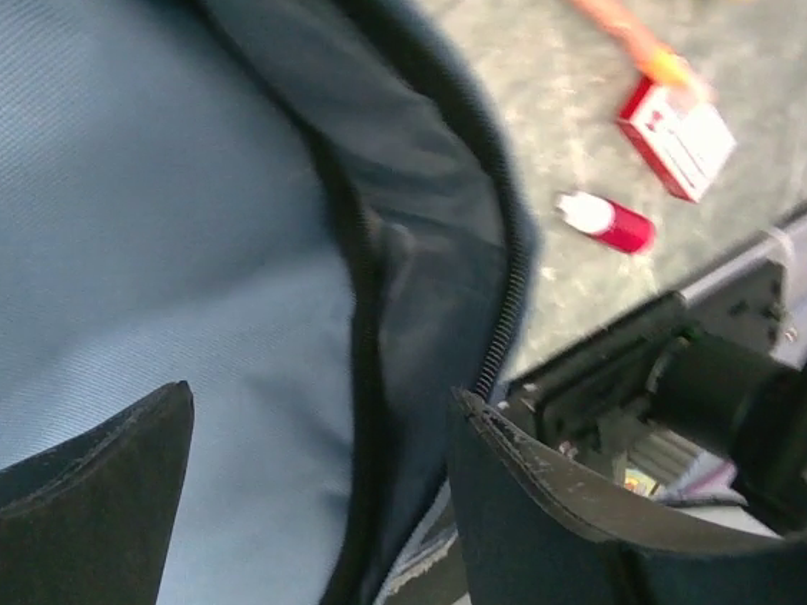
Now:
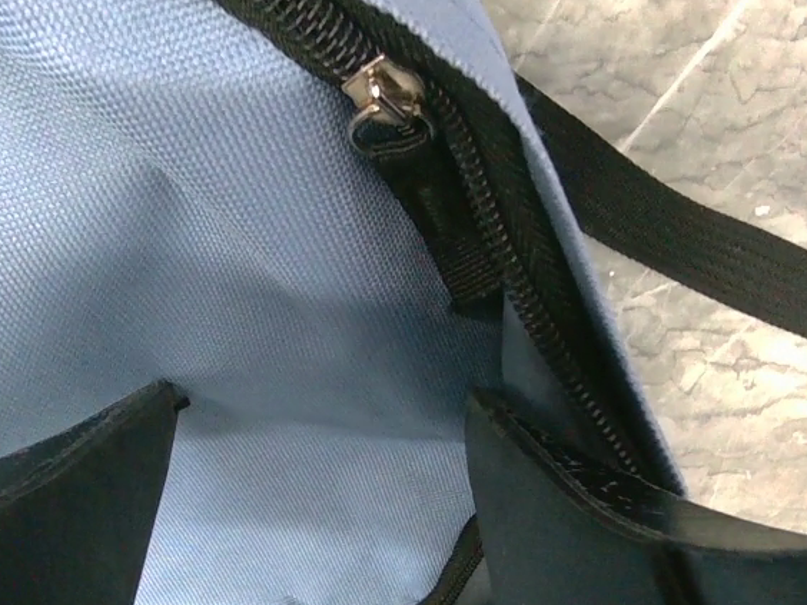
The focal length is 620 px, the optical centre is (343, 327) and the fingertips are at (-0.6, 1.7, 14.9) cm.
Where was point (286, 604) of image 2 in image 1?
[247, 379]
